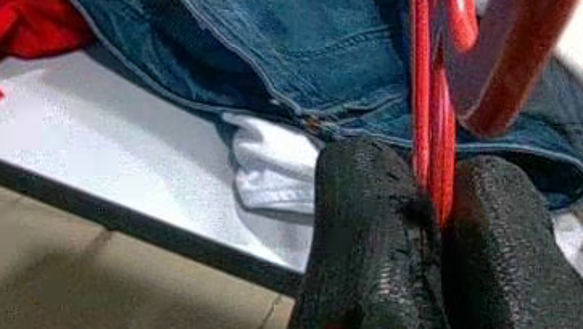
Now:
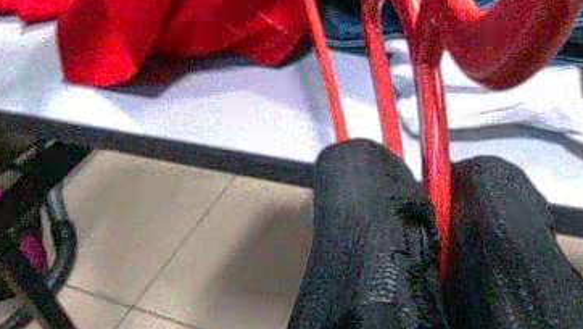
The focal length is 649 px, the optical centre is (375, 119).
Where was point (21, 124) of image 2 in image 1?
out of view
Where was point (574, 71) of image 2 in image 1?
hidden
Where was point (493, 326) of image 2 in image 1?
on the gripper
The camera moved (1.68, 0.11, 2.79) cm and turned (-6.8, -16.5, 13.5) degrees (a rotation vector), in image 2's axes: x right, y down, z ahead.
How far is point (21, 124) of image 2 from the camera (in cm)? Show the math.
Same point in image 1: out of view, so can't triangulate
Depth ≈ 36.6 cm
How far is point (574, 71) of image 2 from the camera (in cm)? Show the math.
Same point in image 1: hidden, so can't triangulate
Depth ≈ 25.6 cm
